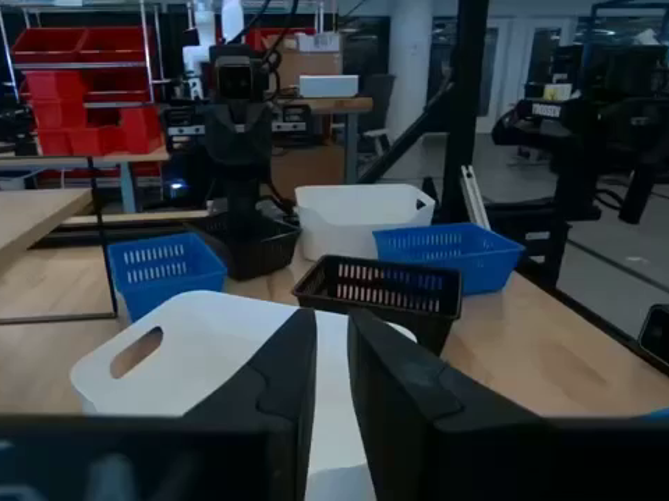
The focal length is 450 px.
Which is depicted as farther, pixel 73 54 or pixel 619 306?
pixel 73 54

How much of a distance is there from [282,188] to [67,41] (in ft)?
9.47

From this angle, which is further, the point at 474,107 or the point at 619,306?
the point at 619,306

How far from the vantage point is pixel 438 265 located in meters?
0.53

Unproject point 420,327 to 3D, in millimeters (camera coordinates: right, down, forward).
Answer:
(72, 66, 392)

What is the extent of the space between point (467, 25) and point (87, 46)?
413.9cm

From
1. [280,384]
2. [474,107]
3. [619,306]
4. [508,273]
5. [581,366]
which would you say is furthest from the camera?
[619,306]

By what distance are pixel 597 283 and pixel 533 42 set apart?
338.6 cm

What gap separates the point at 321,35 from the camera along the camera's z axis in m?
2.50

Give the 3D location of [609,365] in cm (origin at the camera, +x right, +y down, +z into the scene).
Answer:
(24.9, 10.5, 42.8)

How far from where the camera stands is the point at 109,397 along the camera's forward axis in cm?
26.2

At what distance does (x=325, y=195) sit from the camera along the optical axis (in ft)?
2.44

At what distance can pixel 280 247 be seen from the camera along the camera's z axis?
604 millimetres

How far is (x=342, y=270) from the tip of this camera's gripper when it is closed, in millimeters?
404

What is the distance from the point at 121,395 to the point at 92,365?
2.7cm

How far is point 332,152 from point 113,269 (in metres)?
2.03

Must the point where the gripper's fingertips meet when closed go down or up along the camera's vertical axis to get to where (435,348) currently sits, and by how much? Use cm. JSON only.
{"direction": "down", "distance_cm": 6.5}

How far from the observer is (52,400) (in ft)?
1.13

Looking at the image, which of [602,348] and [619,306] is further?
[619,306]

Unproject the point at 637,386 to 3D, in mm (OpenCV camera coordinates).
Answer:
(256, 115, 400)

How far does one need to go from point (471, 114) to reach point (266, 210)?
0.37m

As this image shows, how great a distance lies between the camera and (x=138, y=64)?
3634 millimetres

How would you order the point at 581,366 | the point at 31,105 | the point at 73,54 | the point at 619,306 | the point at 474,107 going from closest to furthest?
1. the point at 581,366
2. the point at 474,107
3. the point at 31,105
4. the point at 619,306
5. the point at 73,54

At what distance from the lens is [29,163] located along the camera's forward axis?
6.349 ft

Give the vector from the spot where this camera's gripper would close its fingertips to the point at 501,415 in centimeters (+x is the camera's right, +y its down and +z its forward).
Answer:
(2.1, 0.2, -4.9)

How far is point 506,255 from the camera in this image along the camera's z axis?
538mm

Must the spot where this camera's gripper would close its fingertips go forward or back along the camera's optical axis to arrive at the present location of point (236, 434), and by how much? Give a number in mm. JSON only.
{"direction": "back", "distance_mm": 76}
